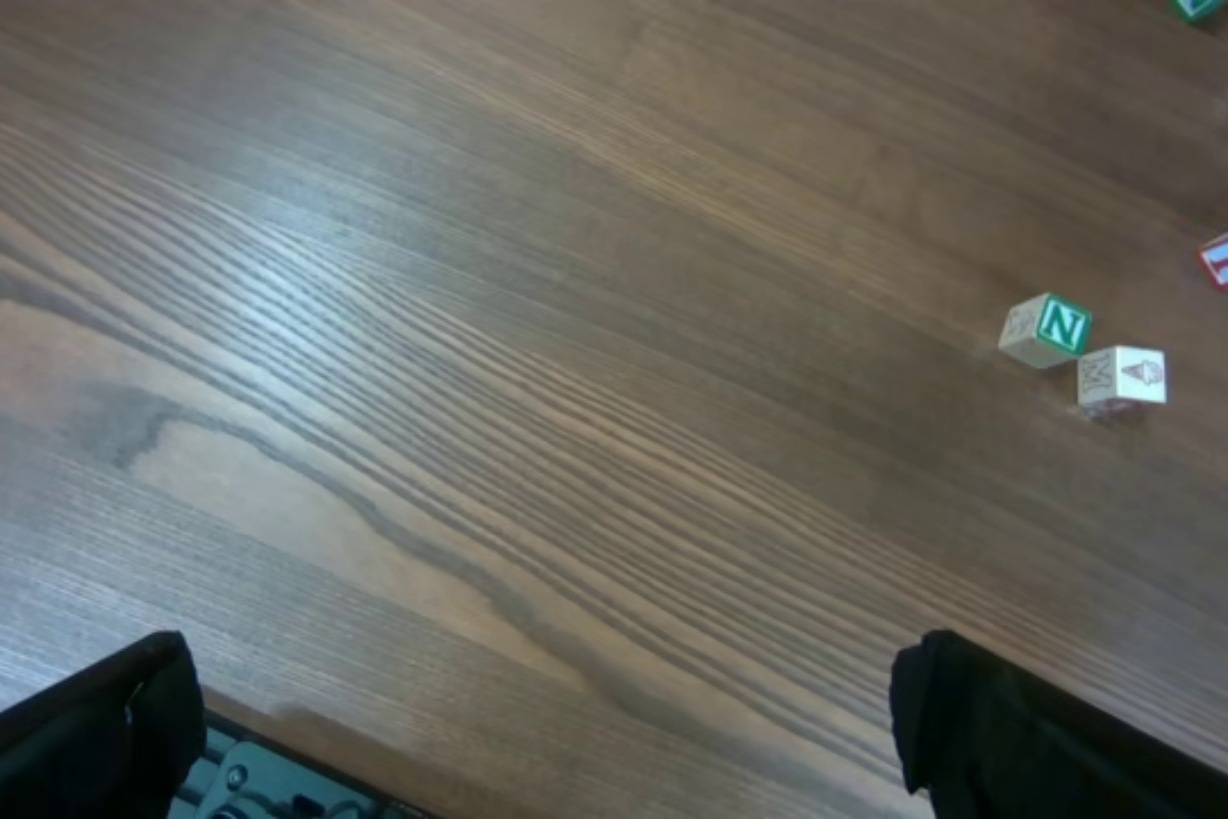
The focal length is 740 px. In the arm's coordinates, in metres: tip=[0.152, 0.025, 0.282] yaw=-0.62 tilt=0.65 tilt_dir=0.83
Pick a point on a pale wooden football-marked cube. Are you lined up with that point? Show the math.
Pale wooden football-marked cube: at (1044, 331)
Where the gripper would land if it went straight down: (502, 579)
Gap right in the image ≈ 0.298 m
Gap up in the image ≈ 0.139 m
Image right, in the arm's axes = (cos(yaw), sin(yaw)) = (cos(-0.62), sin(-0.62)) = (0.814, -0.581)
Image up, in the arm's axes = (-sin(yaw), cos(yaw)) = (0.581, 0.814)
Move = gap right × image right + gap up × image up = 0.298 × (0.814, -0.581) + 0.139 × (0.581, 0.814) = (0.323, -0.060) m
Goal = tip + move = (0.152, 0.025) + (0.323, -0.060) = (0.475, -0.035) m
Distance to move = √(0.323² + (-0.060)²) = 0.329 m
Lined up (within 0.02 m)? 0.329 ≥ 0.02, so no
